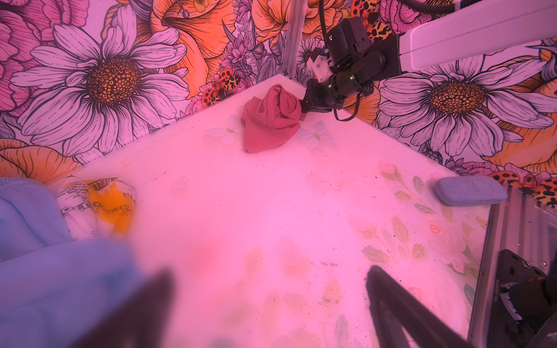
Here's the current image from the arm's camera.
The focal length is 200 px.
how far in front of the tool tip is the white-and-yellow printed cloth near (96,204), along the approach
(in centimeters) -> 19.7 cm
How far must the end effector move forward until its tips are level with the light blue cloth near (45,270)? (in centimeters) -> 9.0 cm
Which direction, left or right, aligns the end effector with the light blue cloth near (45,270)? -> left
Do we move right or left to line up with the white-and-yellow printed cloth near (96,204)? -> left
